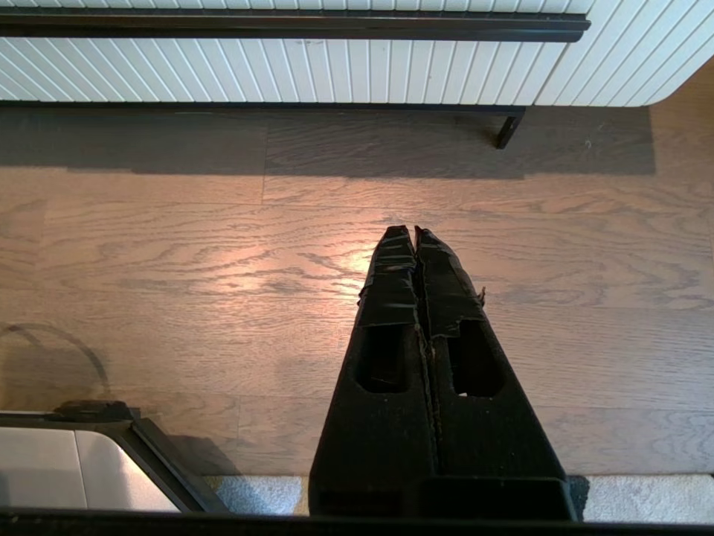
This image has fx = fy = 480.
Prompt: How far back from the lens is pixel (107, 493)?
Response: About 369 millimetres.

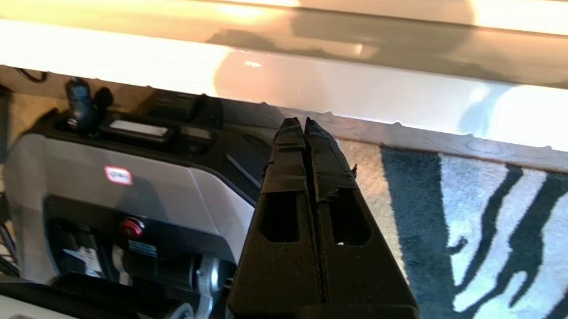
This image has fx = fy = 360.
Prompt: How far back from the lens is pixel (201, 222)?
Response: About 416 millimetres.

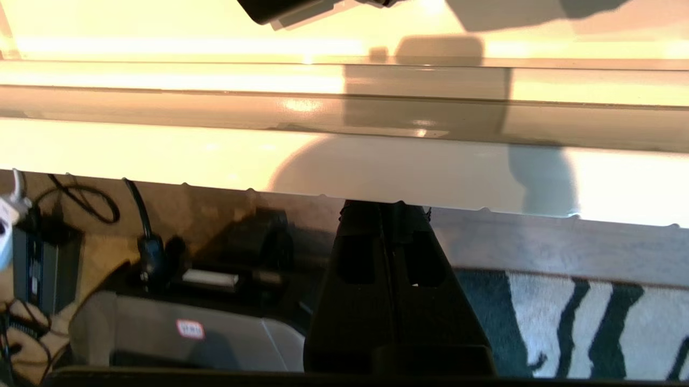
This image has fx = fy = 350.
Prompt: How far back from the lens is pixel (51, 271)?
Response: About 696 millimetres.

